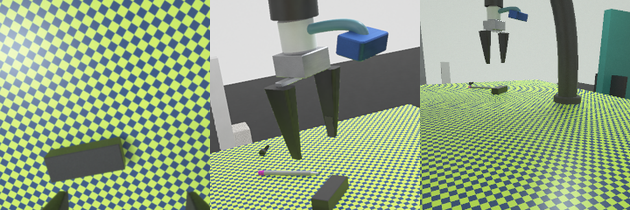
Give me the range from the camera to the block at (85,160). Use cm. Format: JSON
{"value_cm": 25.1}

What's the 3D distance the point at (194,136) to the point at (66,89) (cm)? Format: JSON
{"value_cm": 14.8}

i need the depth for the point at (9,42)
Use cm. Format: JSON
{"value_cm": 25.7}

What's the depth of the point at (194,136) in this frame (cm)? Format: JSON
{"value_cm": 25.7}

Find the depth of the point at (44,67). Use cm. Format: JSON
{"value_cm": 25.9}

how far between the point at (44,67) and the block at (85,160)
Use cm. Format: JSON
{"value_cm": 10.5}

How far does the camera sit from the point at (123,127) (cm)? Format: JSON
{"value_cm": 26.4}

